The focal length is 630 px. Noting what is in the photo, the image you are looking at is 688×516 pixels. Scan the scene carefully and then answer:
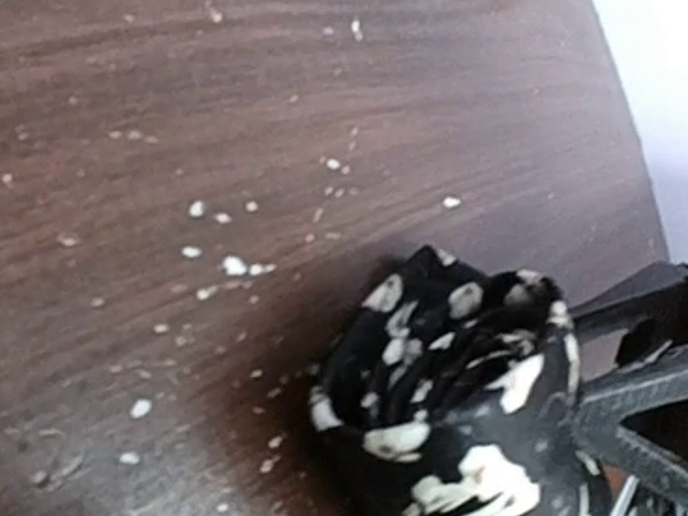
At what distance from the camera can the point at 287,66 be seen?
0.17m

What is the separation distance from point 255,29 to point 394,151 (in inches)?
2.42

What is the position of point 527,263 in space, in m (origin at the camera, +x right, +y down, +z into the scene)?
(0.078, 0.002, 0.262)

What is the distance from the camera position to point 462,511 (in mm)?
122

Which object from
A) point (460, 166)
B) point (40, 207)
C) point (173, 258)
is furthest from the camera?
point (460, 166)

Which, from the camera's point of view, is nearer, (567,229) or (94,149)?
(94,149)

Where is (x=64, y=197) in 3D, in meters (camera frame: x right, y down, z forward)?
(-0.053, -0.012, 0.113)

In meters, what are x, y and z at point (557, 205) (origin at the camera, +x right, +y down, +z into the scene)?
(0.107, -0.028, 0.305)

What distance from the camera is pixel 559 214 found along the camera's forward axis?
30.5cm

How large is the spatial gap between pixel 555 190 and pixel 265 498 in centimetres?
23.3

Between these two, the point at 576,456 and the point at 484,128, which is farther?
the point at 484,128

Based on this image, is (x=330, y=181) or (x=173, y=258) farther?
(x=330, y=181)

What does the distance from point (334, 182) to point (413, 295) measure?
0.04m

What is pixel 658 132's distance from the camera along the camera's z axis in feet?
1.77

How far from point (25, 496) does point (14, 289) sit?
0.119 ft

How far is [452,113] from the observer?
0.785 ft

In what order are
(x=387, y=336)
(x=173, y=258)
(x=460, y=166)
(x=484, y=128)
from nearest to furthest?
(x=173, y=258) → (x=387, y=336) → (x=460, y=166) → (x=484, y=128)

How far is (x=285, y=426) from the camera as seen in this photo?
14.3cm

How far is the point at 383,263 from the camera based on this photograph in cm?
18.4

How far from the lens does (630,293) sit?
19.7 cm

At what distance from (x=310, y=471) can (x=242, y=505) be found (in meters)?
0.02

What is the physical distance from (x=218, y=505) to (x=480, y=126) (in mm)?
189

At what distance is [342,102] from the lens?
7.31 inches
